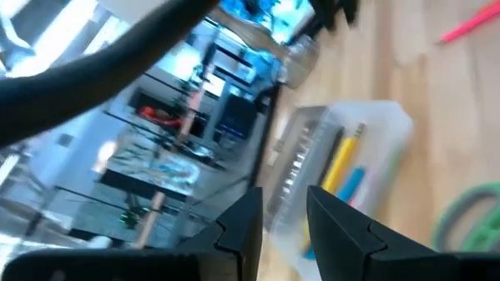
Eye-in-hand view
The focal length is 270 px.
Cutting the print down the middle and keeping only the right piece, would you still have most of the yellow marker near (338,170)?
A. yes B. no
A
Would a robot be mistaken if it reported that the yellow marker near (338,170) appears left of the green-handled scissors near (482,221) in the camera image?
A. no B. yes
A
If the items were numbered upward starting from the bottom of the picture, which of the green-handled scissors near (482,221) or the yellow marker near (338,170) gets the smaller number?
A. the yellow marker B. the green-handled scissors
B
